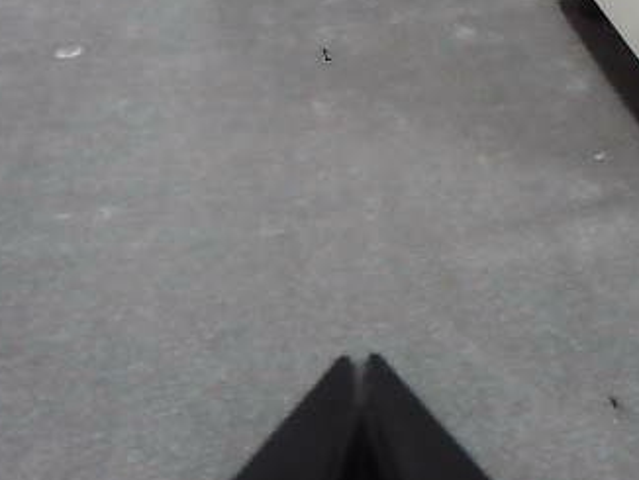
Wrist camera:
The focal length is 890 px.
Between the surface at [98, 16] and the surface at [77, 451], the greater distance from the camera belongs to the surface at [98, 16].
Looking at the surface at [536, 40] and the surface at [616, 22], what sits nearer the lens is the surface at [616, 22].
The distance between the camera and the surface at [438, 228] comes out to 13.5 inches.
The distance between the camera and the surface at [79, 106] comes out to 17.5 inches.
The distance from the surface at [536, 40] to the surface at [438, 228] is 6.8 inches.
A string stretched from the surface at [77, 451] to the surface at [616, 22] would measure 11.3 inches.
